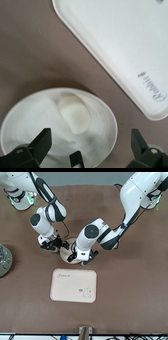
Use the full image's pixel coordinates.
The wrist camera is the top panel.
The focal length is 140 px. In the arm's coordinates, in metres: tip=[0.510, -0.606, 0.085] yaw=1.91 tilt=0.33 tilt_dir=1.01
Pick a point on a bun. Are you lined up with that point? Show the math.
Bun: pixel (74, 113)
Where the gripper would land: (84, 106)
Offset right in the picture ≈ -0.019 m
Offset up in the picture ≈ -0.010 m
Picture right, in the arm's axes = (cos(yaw), sin(yaw)) = (cos(1.91), sin(1.91)) = (-0.333, 0.943)
Picture up, in the arm's axes = (-sin(yaw), cos(yaw)) = (-0.943, -0.333)
Move = offset right * picture right + offset up * picture up = -0.019 * (-0.333, 0.943) + (-0.010) * (-0.943, -0.333) = (0.016, -0.015) m
Target = tip + move = (0.510, -0.606) + (0.016, -0.015) = (0.526, -0.621) m
Distance to move = sqrt(0.016^2 + (-0.015)^2) = 0.022 m
Lined up (within 0.02 m)? 0.022 >= 0.02, so no
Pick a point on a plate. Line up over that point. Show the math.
Plate: pixel (102, 119)
Where the gripper would land: (84, 106)
Offset right in the picture ≈ 0.033 m
Offset up in the picture ≈ -0.035 m
Picture right, in the arm's axes = (cos(yaw), sin(yaw)) = (cos(1.91), sin(1.91)) = (-0.333, 0.943)
Picture up, in the arm's axes = (-sin(yaw), cos(yaw)) = (-0.943, -0.333)
Move = offset right * picture right + offset up * picture up = 0.033 * (-0.333, 0.943) + (-0.035) * (-0.943, -0.333) = (0.022, 0.043) m
Target = tip + move = (0.510, -0.606) + (0.022, 0.043) = (0.532, -0.563) m
Distance to move = sqrt(0.022^2 + 0.043^2) = 0.048 m
Lined up to begin with (within 0.02 m)? 0.048 >= 0.02, so no
